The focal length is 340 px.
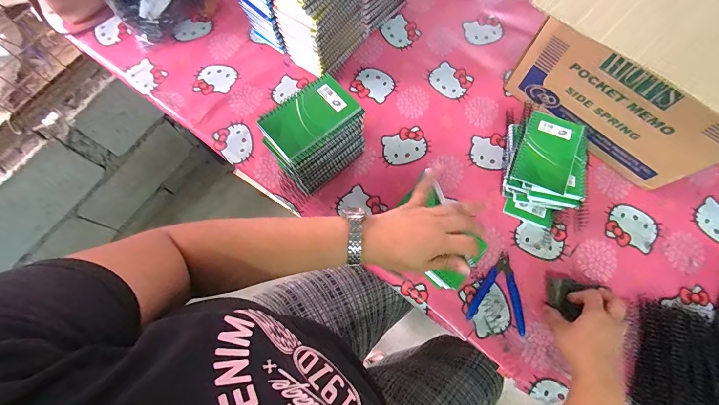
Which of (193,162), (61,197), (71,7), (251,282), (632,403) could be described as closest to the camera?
(251,282)

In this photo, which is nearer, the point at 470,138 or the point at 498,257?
the point at 498,257

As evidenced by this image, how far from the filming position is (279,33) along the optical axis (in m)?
0.634

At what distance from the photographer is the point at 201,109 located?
64.1 cm

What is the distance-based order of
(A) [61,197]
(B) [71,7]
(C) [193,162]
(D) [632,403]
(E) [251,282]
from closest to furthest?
1. (E) [251,282]
2. (D) [632,403]
3. (B) [71,7]
4. (A) [61,197]
5. (C) [193,162]

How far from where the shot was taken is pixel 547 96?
0.581m

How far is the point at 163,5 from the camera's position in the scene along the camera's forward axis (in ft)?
2.112

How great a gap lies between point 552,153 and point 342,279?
39.4cm

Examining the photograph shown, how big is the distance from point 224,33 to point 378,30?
319mm

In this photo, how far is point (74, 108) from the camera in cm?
88.0

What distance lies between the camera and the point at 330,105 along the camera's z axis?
1.620 feet

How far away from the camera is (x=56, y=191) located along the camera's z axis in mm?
915

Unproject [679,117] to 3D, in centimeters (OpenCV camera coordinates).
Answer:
(43.1, -11.4, 45.1)

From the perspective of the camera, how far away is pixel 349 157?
0.576 m

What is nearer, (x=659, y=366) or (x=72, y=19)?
(x=659, y=366)

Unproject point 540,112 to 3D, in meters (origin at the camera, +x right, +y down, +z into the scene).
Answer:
(0.300, -0.150, 0.556)

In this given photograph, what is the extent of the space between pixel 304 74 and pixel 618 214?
2.035 ft

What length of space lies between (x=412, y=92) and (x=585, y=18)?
1.097 ft

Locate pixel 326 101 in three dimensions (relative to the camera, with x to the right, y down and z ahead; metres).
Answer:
(-0.049, -0.149, 0.494)

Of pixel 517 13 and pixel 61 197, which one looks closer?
pixel 517 13

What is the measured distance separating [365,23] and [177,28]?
0.384m

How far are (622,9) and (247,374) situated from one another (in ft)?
1.576

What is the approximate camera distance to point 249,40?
0.685 m
